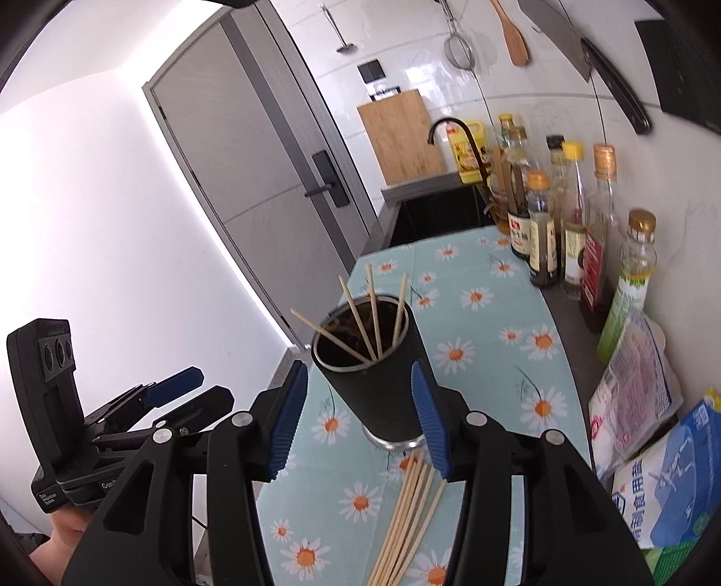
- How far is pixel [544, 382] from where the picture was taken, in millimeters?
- 285 millimeters.
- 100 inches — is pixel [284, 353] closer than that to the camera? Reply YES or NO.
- YES.
